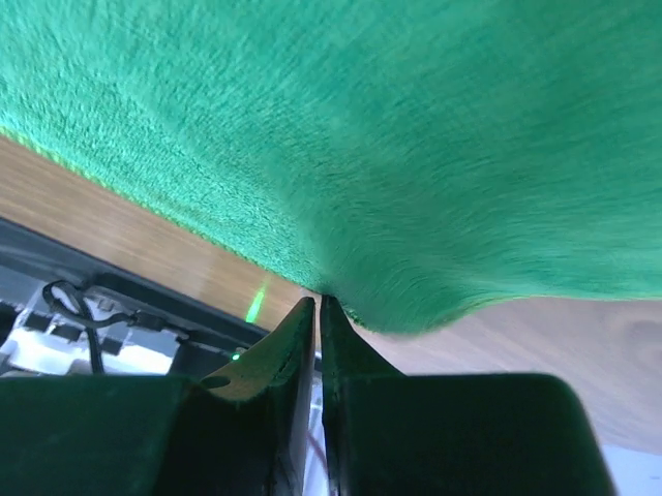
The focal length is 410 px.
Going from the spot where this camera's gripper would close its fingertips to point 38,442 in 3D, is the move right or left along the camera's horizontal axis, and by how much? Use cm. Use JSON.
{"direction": "left", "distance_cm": 1.7}

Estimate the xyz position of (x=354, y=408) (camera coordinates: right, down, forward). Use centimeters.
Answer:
(0.2, 1.2, 3.2)

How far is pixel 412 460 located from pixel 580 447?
0.014 meters

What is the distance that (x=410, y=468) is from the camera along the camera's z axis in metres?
0.029

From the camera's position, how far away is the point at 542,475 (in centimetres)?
2.9

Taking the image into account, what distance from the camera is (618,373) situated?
6.55 inches

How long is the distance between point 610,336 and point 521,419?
0.124 metres

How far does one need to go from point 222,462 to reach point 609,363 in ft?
0.550

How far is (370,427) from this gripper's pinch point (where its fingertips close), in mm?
118

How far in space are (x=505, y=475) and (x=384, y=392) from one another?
0.034 feet

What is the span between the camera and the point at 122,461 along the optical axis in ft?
0.098

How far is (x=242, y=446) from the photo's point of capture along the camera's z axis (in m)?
0.046

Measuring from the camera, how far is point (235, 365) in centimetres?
8.5

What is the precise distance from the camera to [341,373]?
0.079 m

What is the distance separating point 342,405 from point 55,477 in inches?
0.85

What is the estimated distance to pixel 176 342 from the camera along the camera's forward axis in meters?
0.276

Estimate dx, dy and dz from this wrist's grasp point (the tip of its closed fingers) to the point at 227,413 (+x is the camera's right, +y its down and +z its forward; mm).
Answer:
(-5, -3, -109)

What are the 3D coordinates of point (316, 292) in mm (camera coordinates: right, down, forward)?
(-7, 16, 159)

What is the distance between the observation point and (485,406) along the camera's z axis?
0.105 feet

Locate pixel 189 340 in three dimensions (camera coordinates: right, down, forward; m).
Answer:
(-0.096, 0.060, 0.274)
